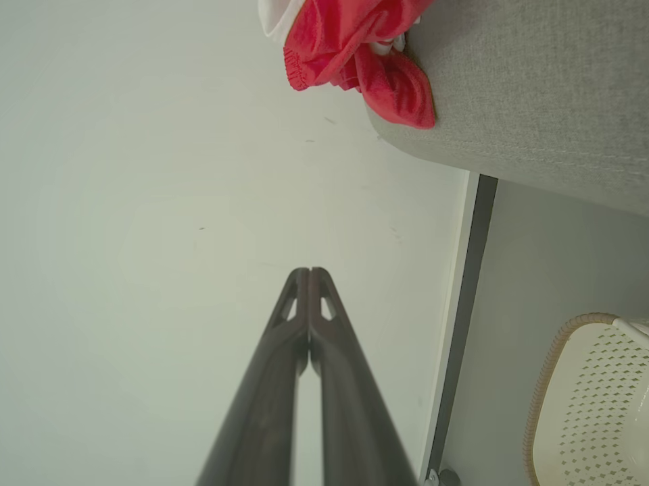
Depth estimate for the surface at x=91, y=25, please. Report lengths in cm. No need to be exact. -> Estimated at 49 centimetres.
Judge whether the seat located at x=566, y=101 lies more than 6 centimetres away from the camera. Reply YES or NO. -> YES
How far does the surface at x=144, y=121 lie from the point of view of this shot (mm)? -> Approximately 548 millimetres.
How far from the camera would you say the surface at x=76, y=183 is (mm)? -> Close to 562 millimetres.
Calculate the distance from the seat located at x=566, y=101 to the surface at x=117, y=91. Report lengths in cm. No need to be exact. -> Best guess: 60 centimetres.
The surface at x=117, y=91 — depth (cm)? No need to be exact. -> Somewhere near 53 centimetres.
